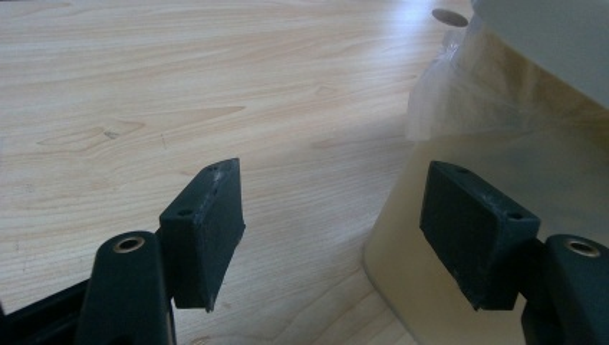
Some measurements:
Q: Relative to the camera, is the surface at x=427, y=168 farther off than the surface at x=506, y=213? (yes/no)
A: yes
Q: Of the surface at x=450, y=327 and the surface at x=43, y=108, which one is farther from the camera?
A: the surface at x=43, y=108
Q: At what distance from the camera does the surface at x=348, y=272 appear? A rough figure will do. Don't use digits.
A: one hundred seventy-one millimetres
Q: From where this photo was taken, how far away is the surface at x=496, y=66? A rough figure will do. Don't use digits.
A: seventy-nine millimetres
Q: Find the distance between the surface at x=543, y=314 and the surface at x=43, y=108. A rough figure will do. Don't use digits.
A: two hundred eighty-four millimetres
Q: In this photo, does the surface at x=543, y=314 lie less than 40 millimetres from the point the shot was taken from? (yes/no)
A: no
